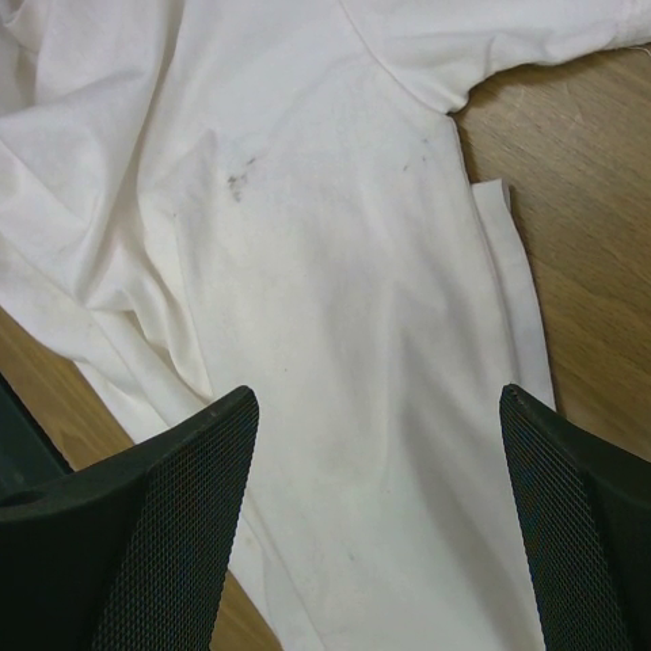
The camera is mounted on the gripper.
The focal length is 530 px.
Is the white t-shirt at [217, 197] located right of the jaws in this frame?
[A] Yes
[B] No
[B]

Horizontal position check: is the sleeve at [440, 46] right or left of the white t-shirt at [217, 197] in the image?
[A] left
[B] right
[B]

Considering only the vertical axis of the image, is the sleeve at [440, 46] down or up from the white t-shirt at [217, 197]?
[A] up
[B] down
[A]

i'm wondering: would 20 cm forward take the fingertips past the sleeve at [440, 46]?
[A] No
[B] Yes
[B]

